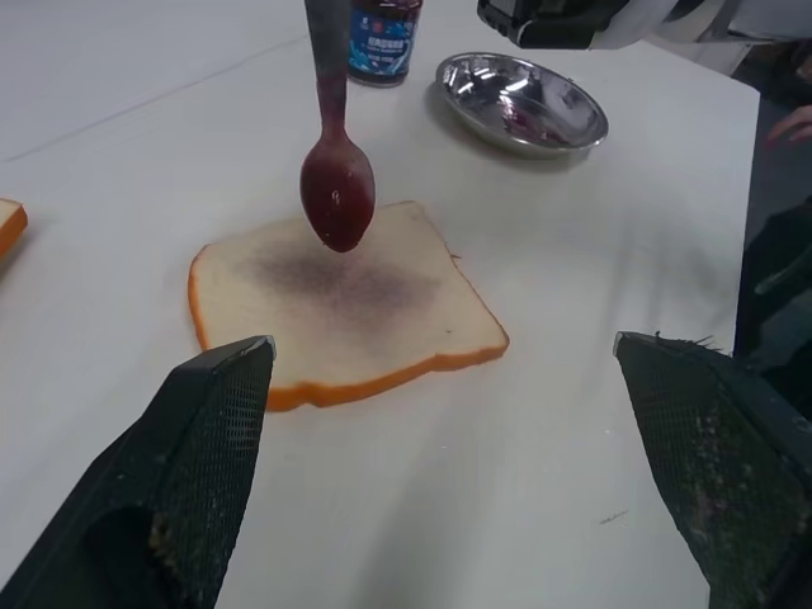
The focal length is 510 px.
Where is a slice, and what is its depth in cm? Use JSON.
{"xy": [371, 317], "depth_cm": 23.2}
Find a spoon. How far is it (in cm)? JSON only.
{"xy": [336, 180], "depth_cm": 17.8}
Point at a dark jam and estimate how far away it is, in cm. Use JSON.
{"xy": [385, 24], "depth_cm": 35.5}
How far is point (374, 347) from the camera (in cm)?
22.3
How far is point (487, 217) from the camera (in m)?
0.319
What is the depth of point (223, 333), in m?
0.206
